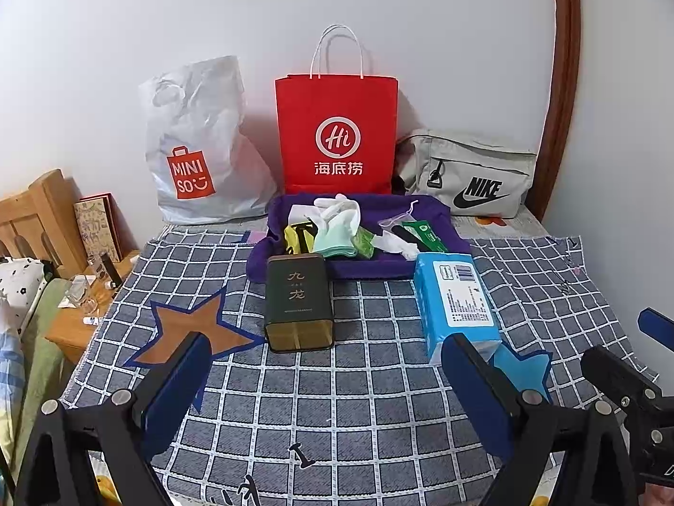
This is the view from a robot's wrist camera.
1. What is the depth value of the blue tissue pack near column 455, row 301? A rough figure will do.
Depth: 34 centimeters.
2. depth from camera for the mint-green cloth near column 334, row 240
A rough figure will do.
44 centimeters from the camera.
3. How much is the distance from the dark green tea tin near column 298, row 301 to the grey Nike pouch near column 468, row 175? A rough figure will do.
Somewhere around 46 centimeters.
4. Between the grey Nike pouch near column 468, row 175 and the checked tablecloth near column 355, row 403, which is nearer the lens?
The checked tablecloth is closest.
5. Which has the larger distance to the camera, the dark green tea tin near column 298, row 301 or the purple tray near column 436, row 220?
the purple tray
